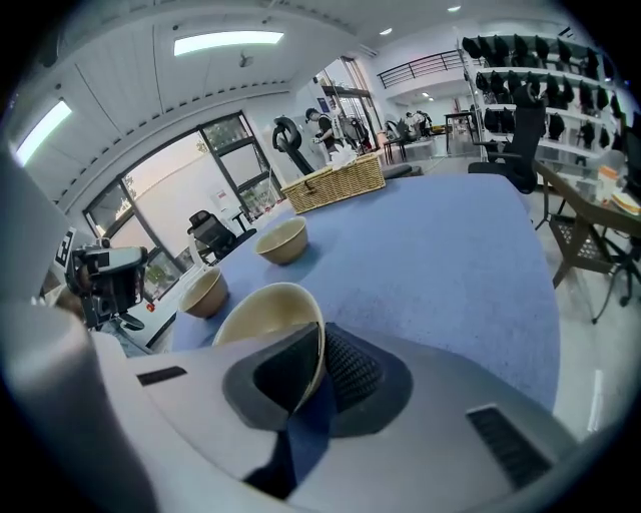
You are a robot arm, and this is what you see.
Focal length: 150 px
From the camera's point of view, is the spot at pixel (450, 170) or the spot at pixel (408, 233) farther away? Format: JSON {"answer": "spot at pixel (450, 170)"}
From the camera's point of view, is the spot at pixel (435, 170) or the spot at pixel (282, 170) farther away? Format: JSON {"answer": "spot at pixel (282, 170)"}
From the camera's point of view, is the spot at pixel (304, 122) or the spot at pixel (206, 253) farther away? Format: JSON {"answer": "spot at pixel (304, 122)"}
